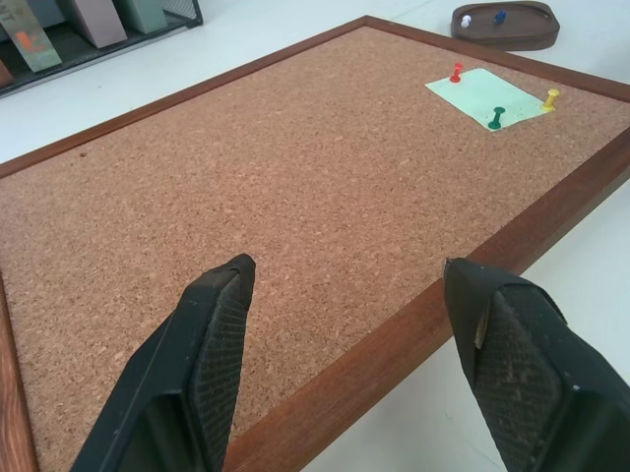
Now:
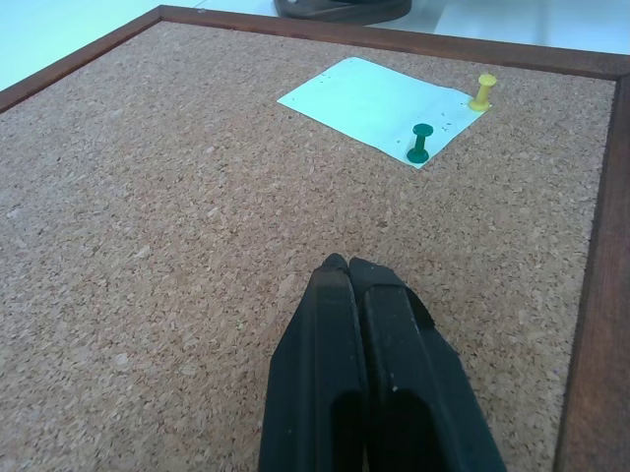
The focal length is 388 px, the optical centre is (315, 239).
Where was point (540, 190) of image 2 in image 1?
[555, 153]
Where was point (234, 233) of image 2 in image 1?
[384, 139]
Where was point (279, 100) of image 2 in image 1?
[425, 85]
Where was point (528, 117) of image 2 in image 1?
[574, 119]
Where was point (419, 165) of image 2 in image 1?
[493, 130]
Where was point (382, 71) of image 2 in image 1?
[496, 79]
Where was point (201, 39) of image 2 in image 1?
[387, 42]
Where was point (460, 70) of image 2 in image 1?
[548, 87]
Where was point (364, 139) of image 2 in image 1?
[467, 112]
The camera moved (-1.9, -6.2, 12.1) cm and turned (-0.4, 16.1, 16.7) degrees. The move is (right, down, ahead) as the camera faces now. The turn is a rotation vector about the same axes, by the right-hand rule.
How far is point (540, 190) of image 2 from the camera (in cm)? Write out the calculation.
Match in image 1: (555, 153)
Lens distortion: small
Corrected for the turn = (555, 153) rotated by (0.4, -16.1, -16.7) degrees = (395, 116)
Shift in x = 395 - 540 = -145 px
Pixels from centre = 395 - 315 = 80 px
Depth = (focal length * move right - pixels from centre * move ahead) / shift = (388 * (-1.9) - 80 * 12.1) / (-145) = (-737.2 - 968) / (-145) = -1705.2 / (-145) = 11.8 cm
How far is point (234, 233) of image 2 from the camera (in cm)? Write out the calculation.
Match in image 1: (384, 139)
Lens distortion: small
Corrected for the turn = (384, 139) rotated by (0.4, -16.1, -16.7) degrees = (244, 136)
Shift in y = 136 - 233 = -97 px
Pixels from centre = 136 - 239 = -103 px
Depth = (focal length * move down - pixels from centre * move ahead) / shift = (388 * (-6.2) - (-103) * 12.1) / (-97) = (-2405.6 - (-1246.3)) / (-97) = -1159.3 / (-97) = 12.0 cm
